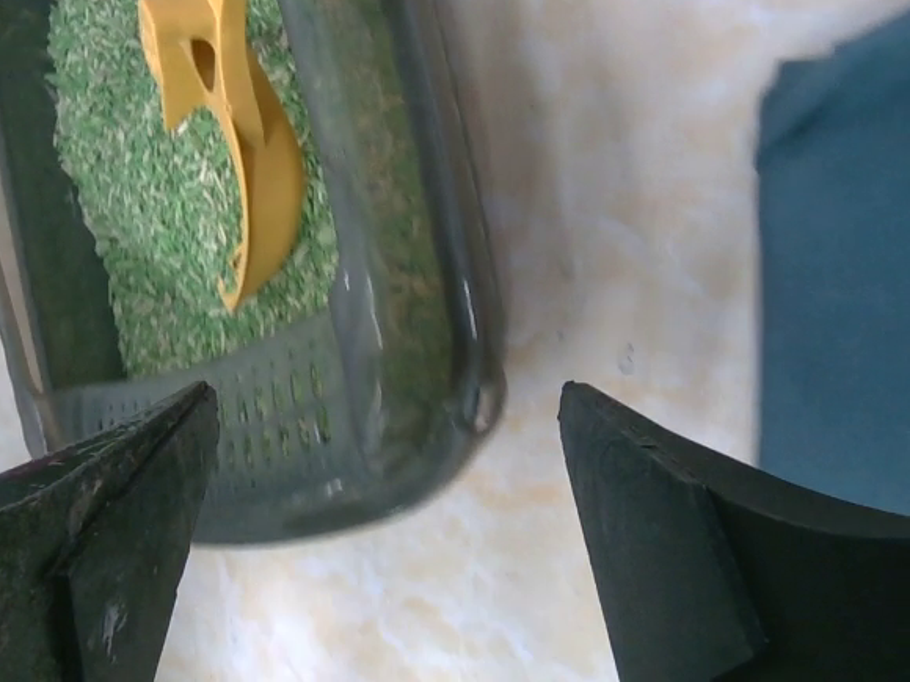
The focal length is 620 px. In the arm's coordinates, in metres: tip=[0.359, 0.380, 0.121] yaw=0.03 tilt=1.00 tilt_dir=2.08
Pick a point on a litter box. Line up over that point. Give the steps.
Litter box: at (361, 406)
Spot straight below the gripper: (467, 377)
Gap right in the picture ≈ -0.026 m
Gap up in the picture ≈ -0.008 m
Picture right, in the arm's axes = (cos(yaw), sin(yaw)) = (cos(0.03), sin(0.03)) = (1.000, 0.030)
Picture up, in the arm's axes = (-sin(yaw), cos(yaw)) = (-0.030, 1.000)
Move = gap right · picture right + gap up · picture up = -0.026 · (1.000, 0.030) + (-0.008) · (-0.030, 1.000) = (-0.026, -0.009) m
New position = tip + move = (0.359, 0.380) + (-0.026, -0.009) = (0.333, 0.371) m
Distance to move = √((-0.026)² + (-0.009)²) = 0.028 m
Lined up to begin with (within 0.02 m)? 0.028 ≥ 0.02, so no
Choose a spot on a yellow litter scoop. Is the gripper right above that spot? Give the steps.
Yellow litter scoop: at (193, 24)
Spot straight below the gripper: (467, 377)
Gap right in the picture ≈ -0.075 m
Gap up in the picture ≈ 0.106 m
Picture right, in the arm's axes = (cos(yaw), sin(yaw)) = (cos(0.03), sin(0.03)) = (1.000, 0.030)
Picture up, in the arm's axes = (-sin(yaw), cos(yaw)) = (-0.030, 1.000)
Move = gap right · picture right + gap up · picture up = -0.075 · (1.000, 0.030) + 0.106 · (-0.030, 1.000) = (-0.078, 0.104) m
New position = tip + move = (0.359, 0.380) + (-0.078, 0.104) = (0.281, 0.484) m
Distance to move = √((-0.078)² + 0.104²) = 0.130 m
Lined up (within 0.02 m)? 0.130 ≥ 0.02, so no
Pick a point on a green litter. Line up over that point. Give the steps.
Green litter: at (154, 192)
Spot straight below the gripper: (467, 377)
Gap right in the picture ≈ -0.186 m
Gap up in the picture ≈ 0.073 m
Picture right, in the arm's axes = (cos(yaw), sin(yaw)) = (cos(0.03), sin(0.03)) = (1.000, 0.030)
Picture up, in the arm's axes = (-sin(yaw), cos(yaw)) = (-0.030, 1.000)
Move = gap right · picture right + gap up · picture up = -0.186 · (1.000, 0.030) + 0.073 · (-0.030, 1.000) = (-0.188, 0.067) m
New position = tip + move = (0.359, 0.380) + (-0.188, 0.067) = (0.171, 0.447) m
Distance to move = √((-0.188)² + 0.067²) = 0.200 m
Lined up to begin with (within 0.02 m)? 0.200 ≥ 0.02, so no
